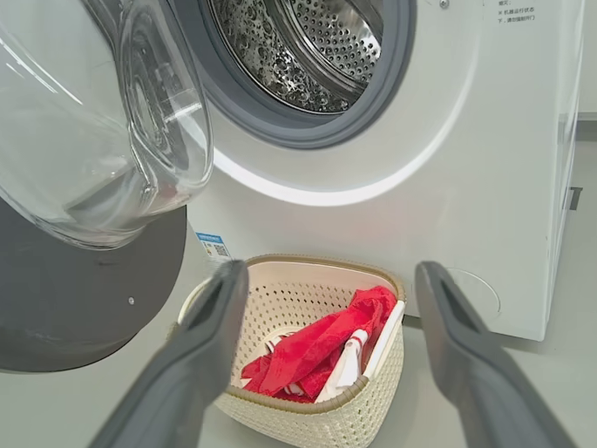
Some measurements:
Could you check which is nearer to the camera, the spot at (405, 197) or the spot at (222, 172)?
(a) the spot at (222, 172) (b) the spot at (405, 197)
Answer: (b) the spot at (405, 197)
Could you check which is nearer to the camera, the spot at (389, 65) or the spot at (266, 337)?
(a) the spot at (389, 65) (b) the spot at (266, 337)
Answer: (a) the spot at (389, 65)
Could you check which is nearer to the camera, the spot at (269, 112) or the spot at (451, 23)?
(a) the spot at (451, 23) (b) the spot at (269, 112)
Answer: (a) the spot at (451, 23)
